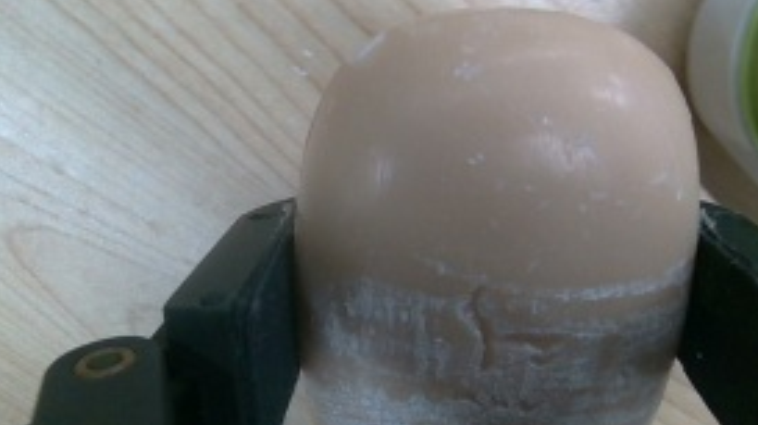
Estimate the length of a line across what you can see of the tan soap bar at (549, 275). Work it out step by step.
Real size ≈ 5.0 cm
Edge pixels: (301, 275), (689, 275)
Apparent size = 689 − 301 = 388 px
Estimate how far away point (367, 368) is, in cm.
7.5
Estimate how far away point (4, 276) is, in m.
0.131
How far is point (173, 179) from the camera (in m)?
0.125
